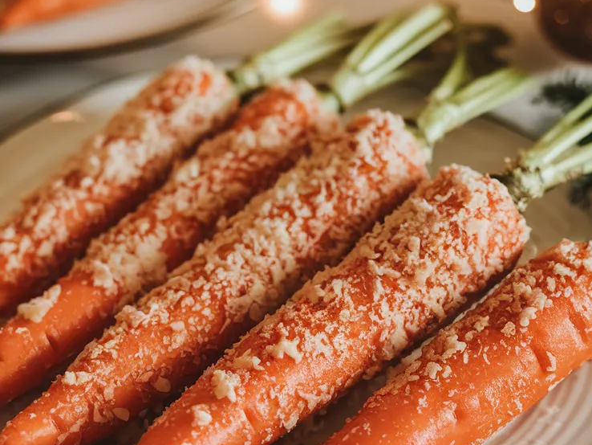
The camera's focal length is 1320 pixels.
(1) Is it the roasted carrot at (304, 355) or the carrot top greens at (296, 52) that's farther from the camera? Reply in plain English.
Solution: Farther: the carrot top greens
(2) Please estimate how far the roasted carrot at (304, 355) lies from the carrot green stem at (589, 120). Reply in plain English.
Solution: I get 12 centimeters.
